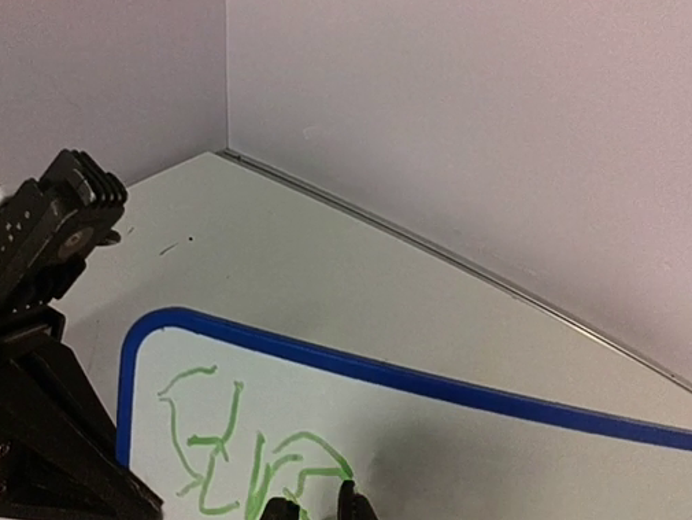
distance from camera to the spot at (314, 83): 559 millimetres
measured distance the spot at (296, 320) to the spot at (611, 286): 325 millimetres
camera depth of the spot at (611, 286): 442 millimetres
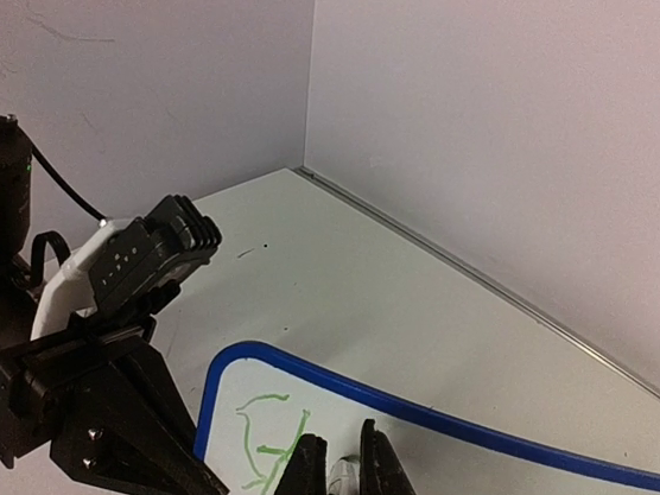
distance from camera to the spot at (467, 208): 514 millimetres
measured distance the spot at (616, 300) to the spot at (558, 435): 178 millimetres
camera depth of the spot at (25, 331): 158 millimetres
